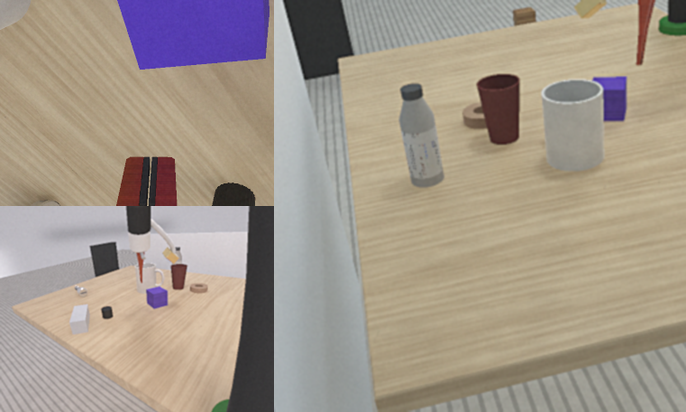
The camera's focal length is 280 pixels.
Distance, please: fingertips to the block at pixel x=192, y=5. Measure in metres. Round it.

0.06

